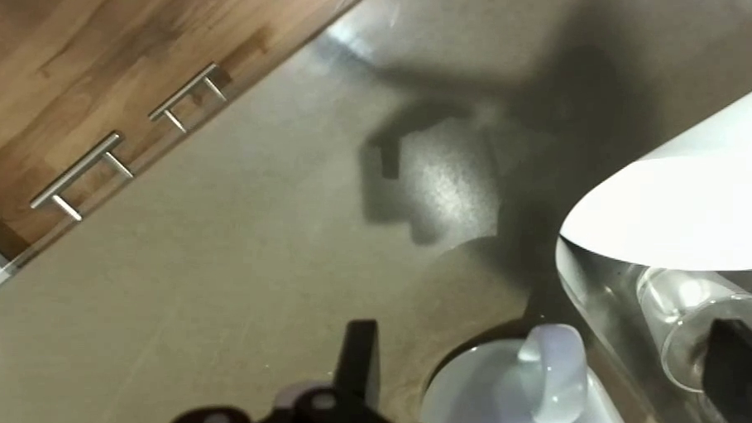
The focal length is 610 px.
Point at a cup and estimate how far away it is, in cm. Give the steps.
Location: (683, 298)
Edge pixels: (654, 343), (741, 289)
Span in the image = sqrt((741 - 654)^2 + (343 - 289)^2) = 102 px
Physical span: about 6.2 cm
Depth = focal length * physical span / span in the image = 610 * 6.2 / 102 = 37.1 cm
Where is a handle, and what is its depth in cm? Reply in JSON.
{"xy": [551, 348], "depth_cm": 18.0}
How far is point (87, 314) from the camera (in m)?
0.242
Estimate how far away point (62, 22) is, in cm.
103.4
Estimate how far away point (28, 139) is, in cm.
113.6
